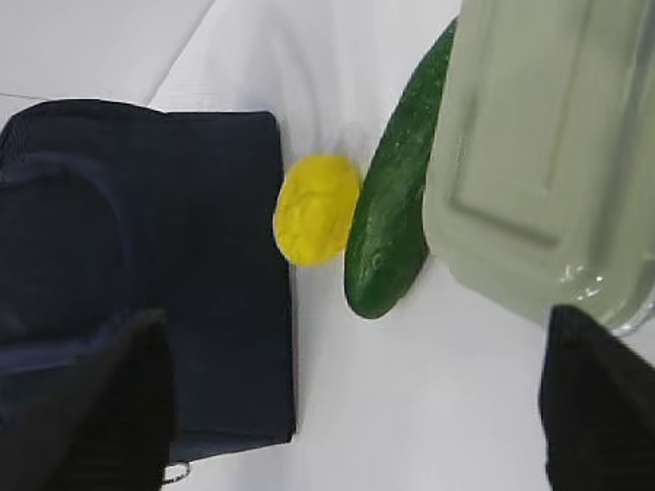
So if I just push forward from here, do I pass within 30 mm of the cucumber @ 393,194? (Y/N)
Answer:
N
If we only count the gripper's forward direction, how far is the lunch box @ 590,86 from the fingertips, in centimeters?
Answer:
about 9.0 cm
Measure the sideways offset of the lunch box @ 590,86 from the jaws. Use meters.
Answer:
right 0.066 m
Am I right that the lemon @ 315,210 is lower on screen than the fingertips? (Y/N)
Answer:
N
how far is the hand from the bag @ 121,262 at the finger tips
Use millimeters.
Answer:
about 300 mm
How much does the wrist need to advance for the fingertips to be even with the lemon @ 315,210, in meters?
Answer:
about 0.263 m
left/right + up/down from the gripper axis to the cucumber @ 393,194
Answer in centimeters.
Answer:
right 2.2 cm / down 5.5 cm
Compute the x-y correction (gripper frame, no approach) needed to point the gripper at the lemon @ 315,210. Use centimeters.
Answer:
left 1.6 cm / down 9.5 cm
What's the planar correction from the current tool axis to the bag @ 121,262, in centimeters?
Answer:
left 12.2 cm / down 11.8 cm
